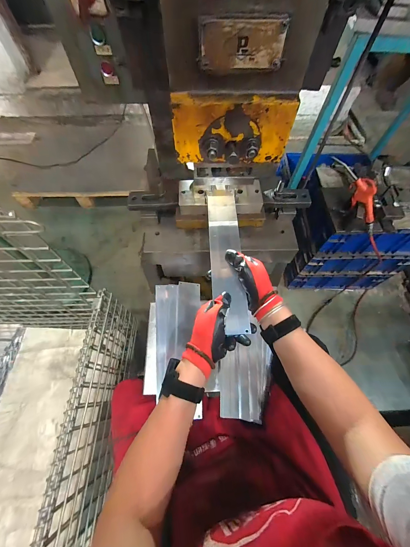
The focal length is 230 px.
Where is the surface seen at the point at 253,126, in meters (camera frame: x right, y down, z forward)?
(0.069, -0.206, 0.329)

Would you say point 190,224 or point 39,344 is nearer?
point 190,224

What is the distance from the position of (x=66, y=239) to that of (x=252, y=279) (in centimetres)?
132.9

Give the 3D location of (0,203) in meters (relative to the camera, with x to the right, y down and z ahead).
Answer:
(-1.164, -0.395, 1.337)

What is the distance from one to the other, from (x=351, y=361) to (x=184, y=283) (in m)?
0.942

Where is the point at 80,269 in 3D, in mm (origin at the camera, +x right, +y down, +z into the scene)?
(-638, -17, 1194)

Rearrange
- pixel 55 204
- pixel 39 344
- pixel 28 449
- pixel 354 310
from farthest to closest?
pixel 55 204, pixel 354 310, pixel 39 344, pixel 28 449

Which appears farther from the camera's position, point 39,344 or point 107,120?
point 107,120

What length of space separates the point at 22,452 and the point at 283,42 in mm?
1210

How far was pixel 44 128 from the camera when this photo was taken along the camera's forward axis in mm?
1519

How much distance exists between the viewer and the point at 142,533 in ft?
0.816

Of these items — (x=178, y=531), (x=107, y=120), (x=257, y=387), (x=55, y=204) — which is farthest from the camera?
(x=107, y=120)

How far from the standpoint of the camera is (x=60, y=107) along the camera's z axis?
150.1cm

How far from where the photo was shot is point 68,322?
966mm

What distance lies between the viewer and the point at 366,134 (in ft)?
5.289

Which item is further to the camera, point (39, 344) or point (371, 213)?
point (39, 344)

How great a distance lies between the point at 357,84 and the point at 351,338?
4.591 feet

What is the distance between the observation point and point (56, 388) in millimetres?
879

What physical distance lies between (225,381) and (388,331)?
1016 mm

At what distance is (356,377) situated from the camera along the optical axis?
1.044 m

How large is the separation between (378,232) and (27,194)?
1726 millimetres

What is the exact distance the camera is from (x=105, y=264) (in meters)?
1.232

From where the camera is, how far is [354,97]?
1433 millimetres
